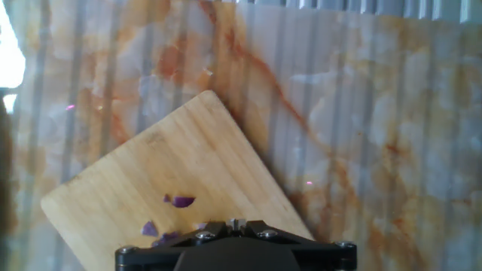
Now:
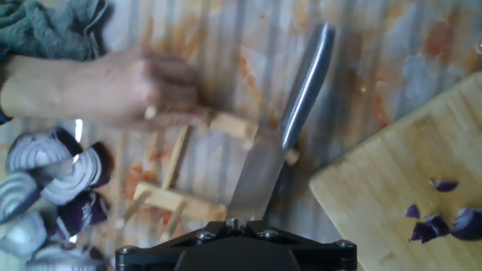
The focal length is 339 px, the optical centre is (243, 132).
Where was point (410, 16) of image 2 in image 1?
[140, 40]
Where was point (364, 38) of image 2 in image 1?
[97, 59]
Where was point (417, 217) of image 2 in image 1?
[155, 234]
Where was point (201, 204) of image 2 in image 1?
out of view
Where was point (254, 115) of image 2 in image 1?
out of view
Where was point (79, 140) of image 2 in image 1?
out of view
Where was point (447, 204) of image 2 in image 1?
[186, 220]
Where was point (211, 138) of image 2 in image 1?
out of view
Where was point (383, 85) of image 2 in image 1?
[120, 103]
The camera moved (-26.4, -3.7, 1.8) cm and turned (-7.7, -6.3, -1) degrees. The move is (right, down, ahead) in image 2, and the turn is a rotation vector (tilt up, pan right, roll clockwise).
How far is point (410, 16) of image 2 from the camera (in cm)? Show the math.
Match in image 1: (140, 40)
Lens distortion: small
Corrected for the turn = (140, 40) rotated by (7.7, 6.3, 1) degrees = (178, -9)
Shift in x = 178 − 410 = -232 px
Pixels from centre = 178 − 243 = -65 px
Depth = (focal length × move right − pixels from centre × move ahead) / shift = (339 × (-26.4) − (-65) × 1.8) / (-232) = (-8949.6 − (-117)) / (-232) = -8832.6 / (-232) = 38.1 cm
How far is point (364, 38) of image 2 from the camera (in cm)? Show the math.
Match in image 1: (97, 59)
Lens distortion: small
Corrected for the turn = (97, 59) rotated by (7.7, 6.3, 1) degrees = (136, 11)
Shift in x = 136 − 364 = -228 px
Pixels from centre = 136 − 243 = -107 px
Depth = (focal length × move right − pixels from centre × move ahead) / shift = (339 × (-26.4) − (-107) × 1.8) / (-228) = (-8949.6 − (-192.6)) / (-228) = -8757 / (-228) = 38.4 cm
